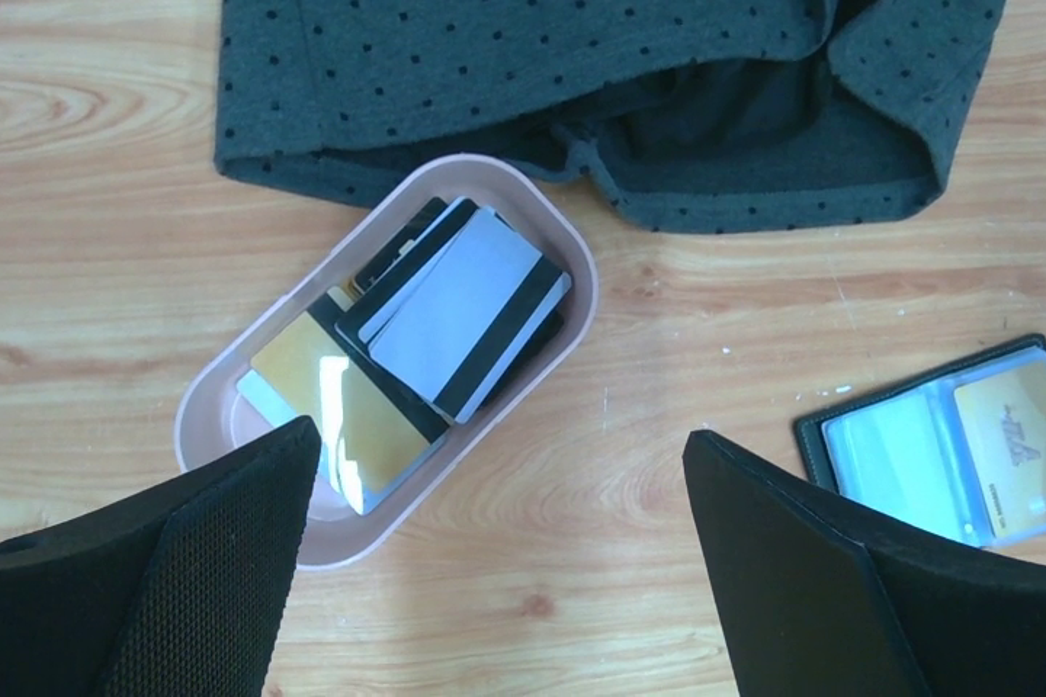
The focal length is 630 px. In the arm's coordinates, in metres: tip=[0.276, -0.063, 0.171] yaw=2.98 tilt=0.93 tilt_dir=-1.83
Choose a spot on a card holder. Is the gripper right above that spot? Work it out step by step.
Card holder: pixel (923, 449)
Where the gripper would land: (466, 409)
Error right in the picture ≈ 0.245 m
Error up in the picture ≈ -0.019 m
Picture right, in the arm's axes = (cos(yaw), sin(yaw)) = (cos(2.98), sin(2.98)) = (-0.987, 0.161)
Picture up, in the arm's axes = (-sin(yaw), cos(yaw)) = (-0.161, -0.987)
Move = error right × picture right + error up × picture up = 0.245 × (-0.987, 0.161) + (-0.019) × (-0.161, -0.987) = (-0.239, 0.058) m
New position = tip + move = (0.276, -0.063) + (-0.239, 0.058) = (0.037, -0.005) m
Distance to move = √((-0.239)² + 0.058²) = 0.246 m
Lined up (within 0.02 m)? 0.246 ≥ 0.02, so no
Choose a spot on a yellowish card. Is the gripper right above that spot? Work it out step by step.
Yellowish card: pixel (1022, 442)
Where the gripper would land: (466, 409)
Error right in the picture ≈ 0.299 m
Error up in the picture ≈ -0.014 m
Picture right, in the arm's axes = (cos(yaw), sin(yaw)) = (cos(2.98), sin(2.98)) = (-0.987, 0.161)
Picture up, in the arm's axes = (-sin(yaw), cos(yaw)) = (-0.161, -0.987)
Move = error right × picture right + error up × picture up = 0.299 × (-0.987, 0.161) + (-0.014) × (-0.161, -0.987) = (-0.293, 0.062) m
New position = tip + move = (0.276, -0.063) + (-0.293, 0.062) = (-0.017, -0.001) m
Distance to move = √((-0.293)² + 0.062²) = 0.299 m
Lined up (within 0.02 m)? 0.299 ≥ 0.02, so no
